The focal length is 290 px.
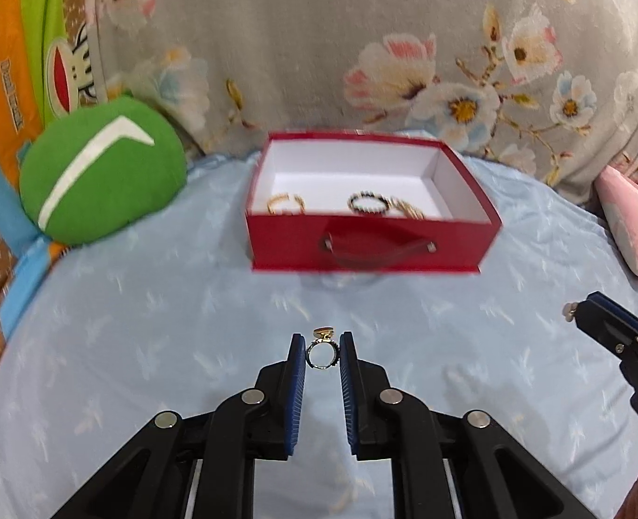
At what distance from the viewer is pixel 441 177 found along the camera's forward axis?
0.497 metres

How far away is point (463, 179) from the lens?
421 millimetres

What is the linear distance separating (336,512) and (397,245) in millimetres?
293

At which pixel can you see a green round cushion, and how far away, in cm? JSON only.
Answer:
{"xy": [104, 176], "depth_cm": 38.7}

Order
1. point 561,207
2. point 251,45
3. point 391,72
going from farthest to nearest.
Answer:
point 561,207
point 391,72
point 251,45

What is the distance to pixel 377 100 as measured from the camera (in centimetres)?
51.1

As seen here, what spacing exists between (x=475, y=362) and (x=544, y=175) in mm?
627

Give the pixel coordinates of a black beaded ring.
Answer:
(368,204)

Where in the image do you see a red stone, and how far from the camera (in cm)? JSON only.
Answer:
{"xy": [321, 352], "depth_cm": 12.4}

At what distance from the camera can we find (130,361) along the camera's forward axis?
253mm

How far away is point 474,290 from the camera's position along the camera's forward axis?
352 millimetres

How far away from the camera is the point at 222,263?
376mm

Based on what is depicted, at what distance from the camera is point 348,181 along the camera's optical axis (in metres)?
0.520

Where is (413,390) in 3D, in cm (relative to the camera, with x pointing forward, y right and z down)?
(24.9, 9.2, 12.7)

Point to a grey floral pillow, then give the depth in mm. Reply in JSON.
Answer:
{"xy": [368, 56], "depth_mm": 433}

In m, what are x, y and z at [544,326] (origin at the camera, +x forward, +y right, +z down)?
(0.299, 0.310, 0.090)

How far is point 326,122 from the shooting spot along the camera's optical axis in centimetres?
55.9

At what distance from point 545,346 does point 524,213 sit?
1.051 feet

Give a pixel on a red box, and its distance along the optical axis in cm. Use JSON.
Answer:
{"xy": [368, 244], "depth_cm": 34.1}

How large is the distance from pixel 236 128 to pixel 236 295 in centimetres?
39.3

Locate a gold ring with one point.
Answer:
(285, 203)

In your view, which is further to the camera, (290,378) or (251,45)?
(251,45)

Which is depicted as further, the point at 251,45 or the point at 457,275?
the point at 251,45
